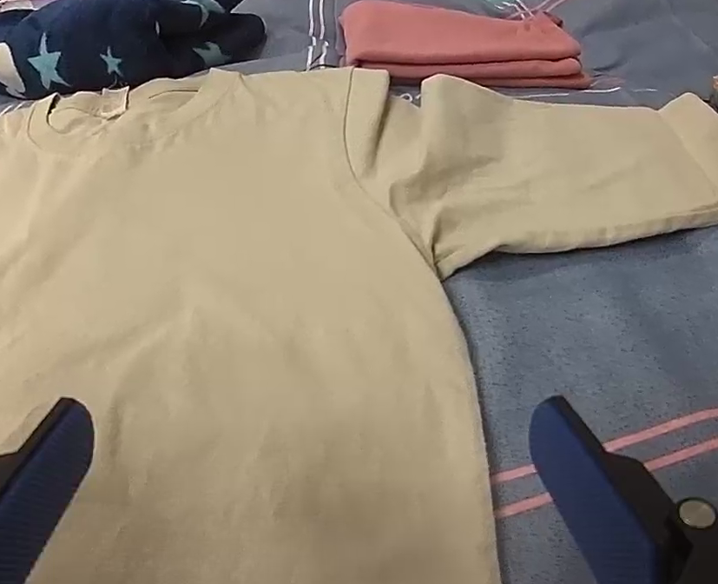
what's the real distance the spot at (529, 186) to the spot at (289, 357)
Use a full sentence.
The Euclidean distance from the spot at (529, 186) to the spot at (289, 357) measures 0.168 m.
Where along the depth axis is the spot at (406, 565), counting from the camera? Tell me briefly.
The spot at (406, 565) is at a depth of 0.164 m.
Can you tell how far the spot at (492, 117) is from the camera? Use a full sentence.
The camera is separated from the spot at (492, 117) by 0.325 m.
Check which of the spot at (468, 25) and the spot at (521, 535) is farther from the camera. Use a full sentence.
Seen from the camera, of the spot at (468, 25) and the spot at (521, 535) the further one is the spot at (468, 25).
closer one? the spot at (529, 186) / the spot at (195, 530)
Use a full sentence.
Out of the spot at (529, 186) and the spot at (195, 530), closest to the camera is the spot at (195, 530).
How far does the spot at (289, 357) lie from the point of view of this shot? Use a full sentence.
The camera sees the spot at (289, 357) at a depth of 0.219 m.
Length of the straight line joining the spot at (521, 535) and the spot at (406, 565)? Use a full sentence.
Between the spot at (521, 535) and the spot at (406, 565), the distance is 0.044 m.
